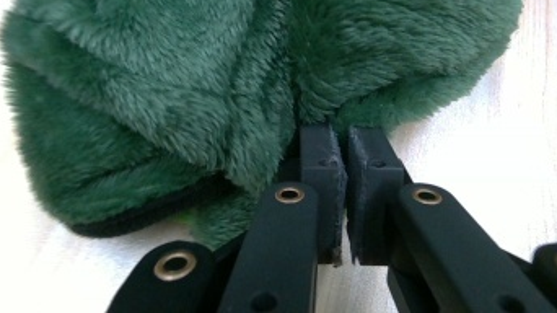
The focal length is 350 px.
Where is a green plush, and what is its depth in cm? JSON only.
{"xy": [202, 35], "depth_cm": 9.4}
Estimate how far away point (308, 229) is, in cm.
6.1
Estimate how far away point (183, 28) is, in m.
0.093
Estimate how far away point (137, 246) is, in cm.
10.0
